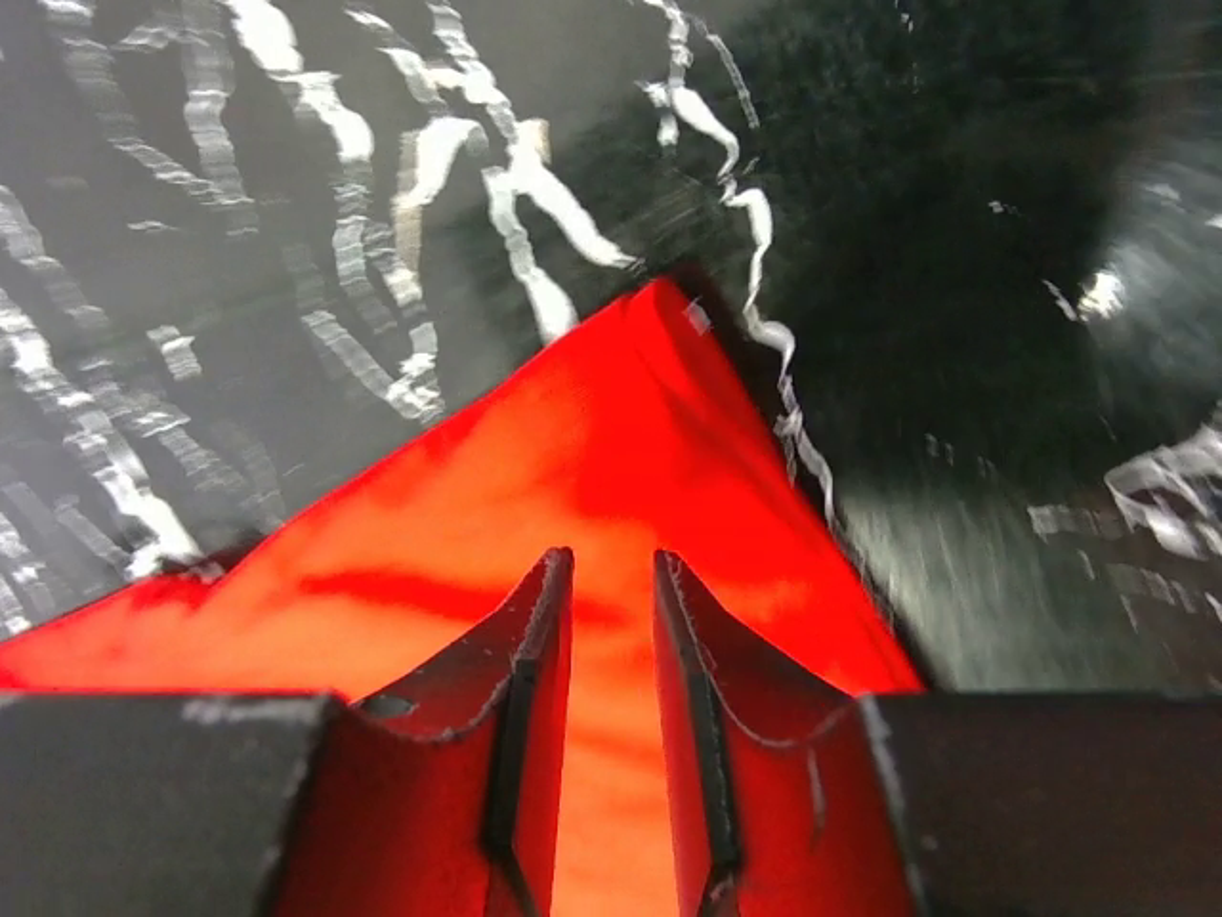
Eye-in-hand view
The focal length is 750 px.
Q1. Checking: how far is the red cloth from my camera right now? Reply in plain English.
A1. 15.3 cm or so.

